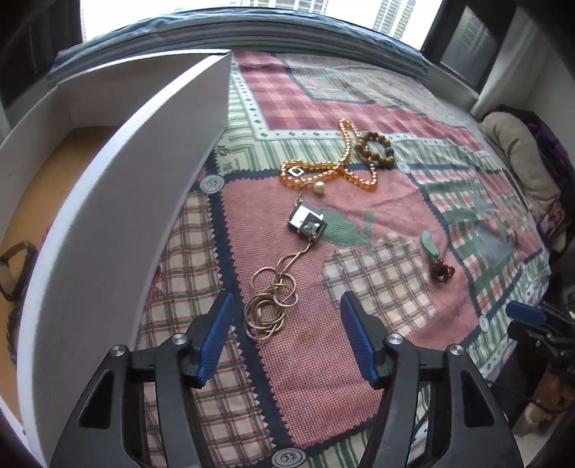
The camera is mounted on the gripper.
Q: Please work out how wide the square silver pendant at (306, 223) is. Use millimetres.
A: Approx. 31mm.
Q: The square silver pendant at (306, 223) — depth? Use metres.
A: Approx. 0.185m.
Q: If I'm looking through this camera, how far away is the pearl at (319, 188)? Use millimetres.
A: Approx. 208mm.
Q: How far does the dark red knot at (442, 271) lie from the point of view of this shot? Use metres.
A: Approx. 0.180m.
